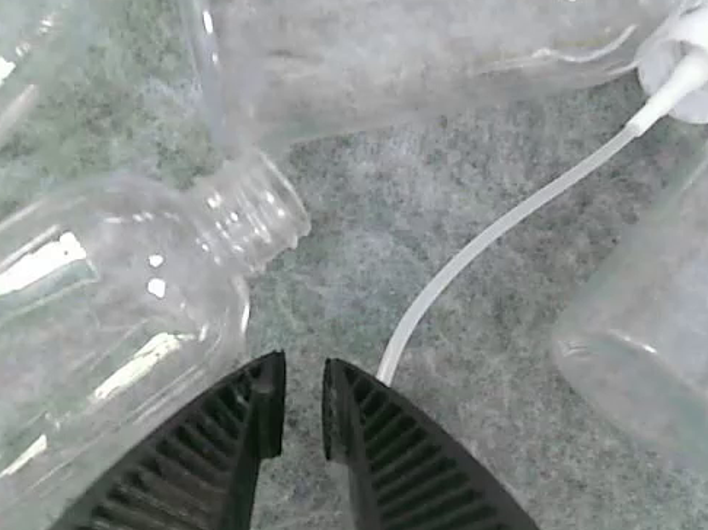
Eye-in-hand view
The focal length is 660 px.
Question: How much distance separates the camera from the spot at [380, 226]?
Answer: 144 mm

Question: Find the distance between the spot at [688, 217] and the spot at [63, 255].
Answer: 140 mm

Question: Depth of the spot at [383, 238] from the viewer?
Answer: 144 mm

